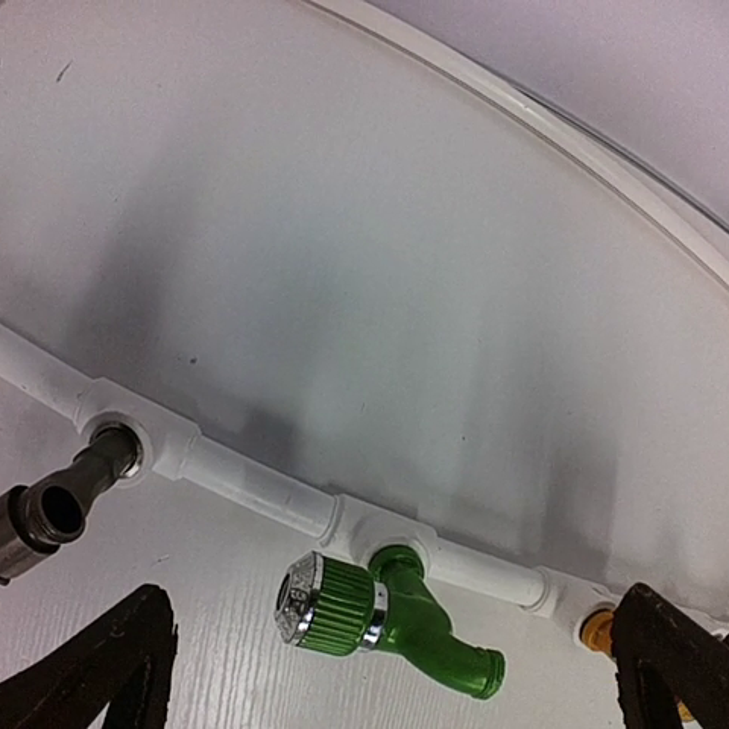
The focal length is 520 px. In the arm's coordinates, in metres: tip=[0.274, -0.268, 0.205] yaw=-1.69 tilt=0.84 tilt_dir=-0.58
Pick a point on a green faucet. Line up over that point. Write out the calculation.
Green faucet: at (339, 608)
Going straight down, the gripper lands at: (238, 540)
Error right in the image ≈ 0.017 m
Error up in the image ≈ -0.015 m
Image right, in the arm's axes = (cos(yaw), sin(yaw)) = (cos(-1.69), sin(-1.69)) = (-0.119, -0.993)
Image up, in the arm's axes = (-sin(yaw), cos(yaw)) = (0.993, -0.119)
Move = error right · image right + error up · image up = 0.017 · (-0.119, -0.993) + (-0.015) · (0.993, -0.119) = (-0.017, -0.015) m
Target = tip + move = (0.274, -0.268) + (-0.017, -0.015) = (0.257, -0.283) m
Distance to move = √((-0.017)² + (-0.015)²) = 0.023 m
Lined up already (within 0.02 m)? 0.023 ≥ 0.02, so no
